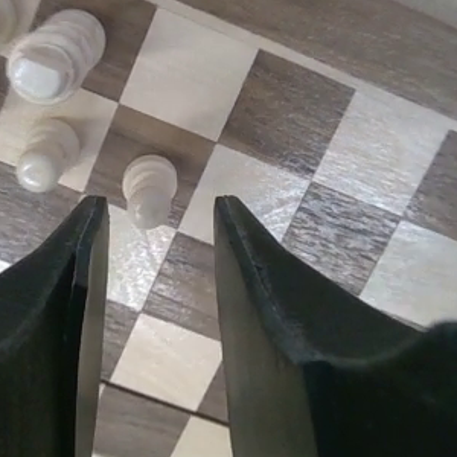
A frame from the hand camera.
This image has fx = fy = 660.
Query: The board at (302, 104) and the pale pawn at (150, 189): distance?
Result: That's roughly 5.0 cm.
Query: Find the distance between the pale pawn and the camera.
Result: 19.2 cm or so.
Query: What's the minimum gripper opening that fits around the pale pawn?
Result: I'd estimate 1.6 cm.
